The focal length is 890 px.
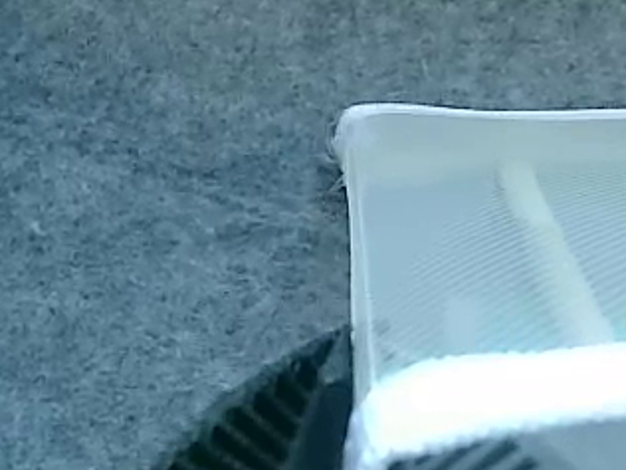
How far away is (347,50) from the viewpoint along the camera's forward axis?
307 millimetres

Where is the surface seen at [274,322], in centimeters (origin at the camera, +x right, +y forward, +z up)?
(-1.2, 28.5, -2.8)

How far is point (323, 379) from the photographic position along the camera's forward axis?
12.6 cm

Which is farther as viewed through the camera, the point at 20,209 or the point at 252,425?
the point at 20,209

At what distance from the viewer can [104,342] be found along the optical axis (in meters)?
0.290

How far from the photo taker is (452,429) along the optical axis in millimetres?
100

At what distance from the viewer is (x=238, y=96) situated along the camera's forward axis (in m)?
0.308

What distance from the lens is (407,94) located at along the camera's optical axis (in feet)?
0.986

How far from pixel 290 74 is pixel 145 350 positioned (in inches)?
4.08

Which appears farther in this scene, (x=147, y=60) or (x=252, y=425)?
(x=147, y=60)

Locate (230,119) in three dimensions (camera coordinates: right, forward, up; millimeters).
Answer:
(-28, 305, 39)

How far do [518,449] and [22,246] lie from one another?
9.20 inches

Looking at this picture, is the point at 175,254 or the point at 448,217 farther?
the point at 175,254

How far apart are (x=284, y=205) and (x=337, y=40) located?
62 millimetres

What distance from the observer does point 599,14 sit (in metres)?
0.300

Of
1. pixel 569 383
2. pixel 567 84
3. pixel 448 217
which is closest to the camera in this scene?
pixel 569 383

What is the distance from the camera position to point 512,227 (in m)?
0.260

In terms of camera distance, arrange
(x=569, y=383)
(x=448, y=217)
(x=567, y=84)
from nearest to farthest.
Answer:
1. (x=569, y=383)
2. (x=448, y=217)
3. (x=567, y=84)

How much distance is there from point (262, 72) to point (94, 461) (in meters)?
0.137

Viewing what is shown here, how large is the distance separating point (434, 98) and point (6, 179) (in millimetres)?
146

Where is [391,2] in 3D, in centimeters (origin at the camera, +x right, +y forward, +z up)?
(2.7, 31.0, 8.1)

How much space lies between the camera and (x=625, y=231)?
0.255 metres
